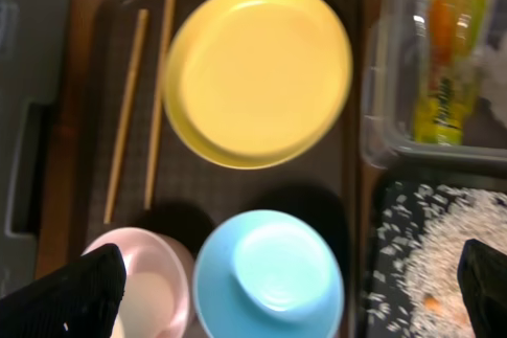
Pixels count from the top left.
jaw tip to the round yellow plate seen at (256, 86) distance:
25.9 centimetres
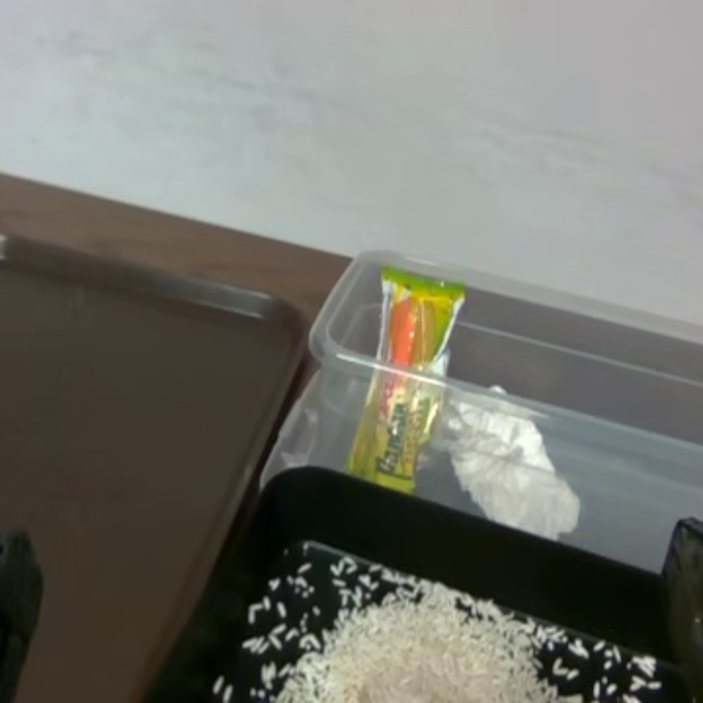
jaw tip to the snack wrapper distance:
26.6 centimetres
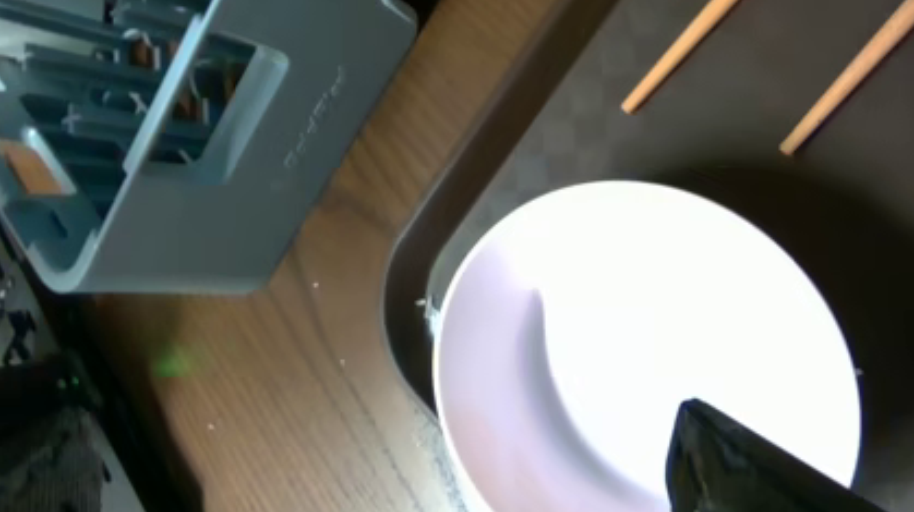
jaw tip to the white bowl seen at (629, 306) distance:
17.2 centimetres
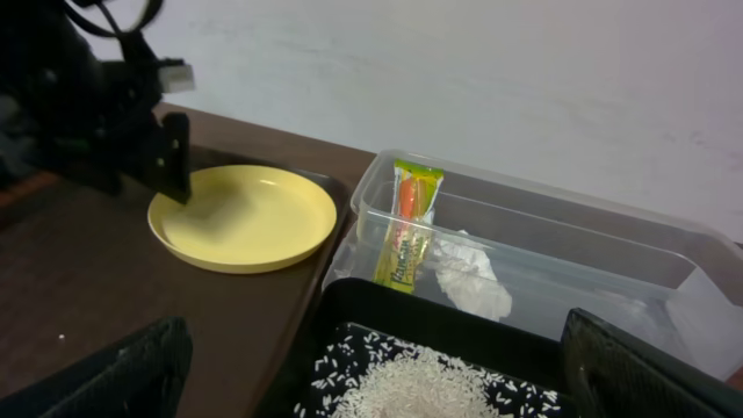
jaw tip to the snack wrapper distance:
26.6 centimetres
